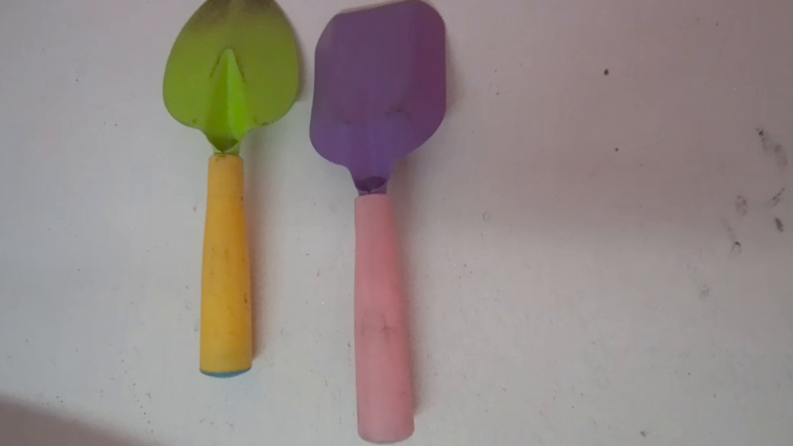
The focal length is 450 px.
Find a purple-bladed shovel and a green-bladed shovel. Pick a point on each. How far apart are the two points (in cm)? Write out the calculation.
Purple-bladed shovel: at (382, 291), depth: about 19.5 cm
Green-bladed shovel: at (223, 250), depth: about 21.8 cm
Difference in the image plane: about 7.9 cm
Depth difference = 21.8 - 19.5 = 2.3 cm
Distance = sqrt(difference in the image plane^2 + depth difference^2) = sqrt(7.9^2 + 2.3^2) = 8.2 cm
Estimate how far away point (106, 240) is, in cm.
26.9
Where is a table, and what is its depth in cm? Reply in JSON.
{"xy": [644, 278], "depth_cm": 19.0}
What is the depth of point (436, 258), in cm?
21.5
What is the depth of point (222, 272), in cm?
21.7
